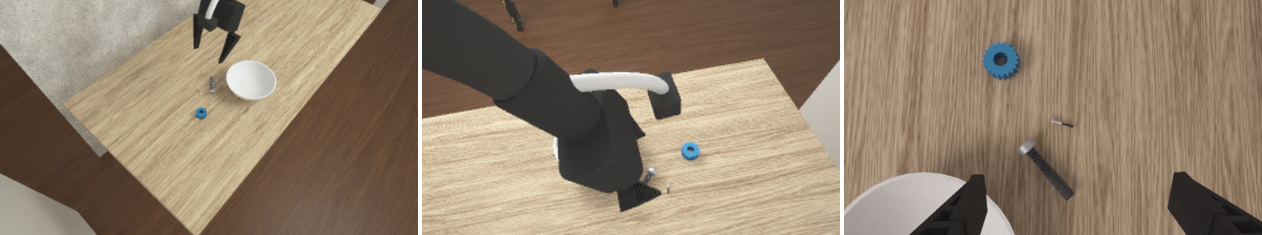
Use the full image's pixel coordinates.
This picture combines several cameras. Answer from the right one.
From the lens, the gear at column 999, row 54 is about 0.242 m away.
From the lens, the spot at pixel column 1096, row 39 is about 0.255 m away.
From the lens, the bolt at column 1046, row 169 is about 0.231 m away.
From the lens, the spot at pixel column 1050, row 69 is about 0.252 m away.
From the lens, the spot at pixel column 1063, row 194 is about 0.228 m away.
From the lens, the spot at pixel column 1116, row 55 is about 0.254 m away.
